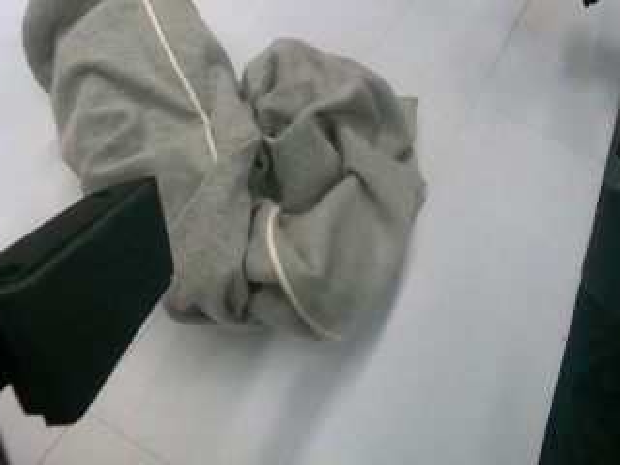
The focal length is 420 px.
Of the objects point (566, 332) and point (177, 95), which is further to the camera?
point (566, 332)

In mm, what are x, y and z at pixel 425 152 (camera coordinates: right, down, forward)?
(80, -56, 284)

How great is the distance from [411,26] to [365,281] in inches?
10.52

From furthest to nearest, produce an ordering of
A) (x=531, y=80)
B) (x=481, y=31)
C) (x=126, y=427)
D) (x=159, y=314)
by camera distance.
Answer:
1. (x=481, y=31)
2. (x=531, y=80)
3. (x=159, y=314)
4. (x=126, y=427)

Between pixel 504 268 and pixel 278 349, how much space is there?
0.466 ft

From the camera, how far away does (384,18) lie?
353mm

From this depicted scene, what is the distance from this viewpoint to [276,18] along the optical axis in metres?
0.34

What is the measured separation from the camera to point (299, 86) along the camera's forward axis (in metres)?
0.19

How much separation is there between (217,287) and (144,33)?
0.442ft

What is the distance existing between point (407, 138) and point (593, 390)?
0.23 metres

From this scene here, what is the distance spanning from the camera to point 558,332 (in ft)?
0.74

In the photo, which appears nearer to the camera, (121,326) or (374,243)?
(121,326)

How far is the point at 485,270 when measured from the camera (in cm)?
24.3

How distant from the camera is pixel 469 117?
30.4cm

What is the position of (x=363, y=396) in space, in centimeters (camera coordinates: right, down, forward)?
(2.7, 8.1, 20.6)

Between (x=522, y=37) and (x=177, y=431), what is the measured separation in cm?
39.7

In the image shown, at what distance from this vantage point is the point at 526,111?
0.31 meters

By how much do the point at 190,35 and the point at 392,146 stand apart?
122 millimetres

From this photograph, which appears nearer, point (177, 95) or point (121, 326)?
point (121, 326)

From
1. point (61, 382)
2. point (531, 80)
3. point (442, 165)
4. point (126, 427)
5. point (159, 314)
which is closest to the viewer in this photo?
point (61, 382)

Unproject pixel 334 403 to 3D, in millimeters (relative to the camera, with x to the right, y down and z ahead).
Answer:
(12, 84, 204)

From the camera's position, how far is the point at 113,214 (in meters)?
0.07

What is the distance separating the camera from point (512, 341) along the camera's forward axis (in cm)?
22.3
